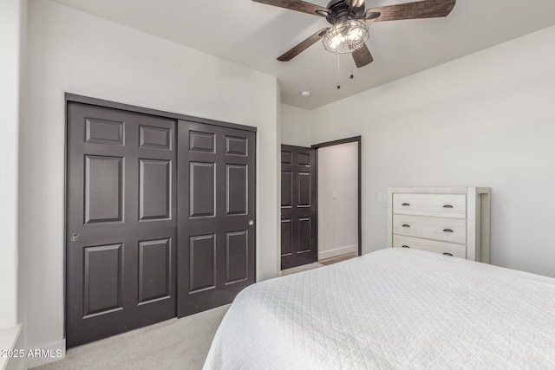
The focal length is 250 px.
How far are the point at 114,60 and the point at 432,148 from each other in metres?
3.28

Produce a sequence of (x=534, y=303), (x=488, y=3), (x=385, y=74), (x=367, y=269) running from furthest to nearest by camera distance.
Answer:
(x=385, y=74), (x=488, y=3), (x=367, y=269), (x=534, y=303)

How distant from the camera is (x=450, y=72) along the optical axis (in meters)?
2.73

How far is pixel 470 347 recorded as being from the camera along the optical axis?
818 mm

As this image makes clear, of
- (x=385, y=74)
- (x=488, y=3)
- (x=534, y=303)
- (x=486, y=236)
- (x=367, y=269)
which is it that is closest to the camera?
(x=534, y=303)

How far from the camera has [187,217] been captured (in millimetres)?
2512

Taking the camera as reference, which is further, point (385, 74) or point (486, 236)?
point (385, 74)

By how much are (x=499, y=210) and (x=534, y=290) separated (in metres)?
1.46

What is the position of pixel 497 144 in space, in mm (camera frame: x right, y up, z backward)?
(2092, 388, -2420)

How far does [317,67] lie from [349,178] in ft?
8.10

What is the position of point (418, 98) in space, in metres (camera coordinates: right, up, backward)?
(1.65, 1.02, -2.98)

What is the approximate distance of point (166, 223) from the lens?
7.89ft

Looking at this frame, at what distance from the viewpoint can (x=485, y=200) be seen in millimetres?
2412

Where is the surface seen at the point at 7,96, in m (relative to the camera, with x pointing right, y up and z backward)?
(-1.68, 0.55, -1.58)

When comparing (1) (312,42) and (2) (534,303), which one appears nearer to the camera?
(2) (534,303)

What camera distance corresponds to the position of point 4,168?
1.57 m

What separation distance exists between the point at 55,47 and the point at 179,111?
964 millimetres

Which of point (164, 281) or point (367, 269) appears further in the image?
point (164, 281)

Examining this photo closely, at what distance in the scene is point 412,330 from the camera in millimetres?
909

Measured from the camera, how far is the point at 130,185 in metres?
2.22

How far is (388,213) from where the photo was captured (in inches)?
113

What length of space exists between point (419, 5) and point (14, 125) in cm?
255

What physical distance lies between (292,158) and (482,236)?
2527 mm
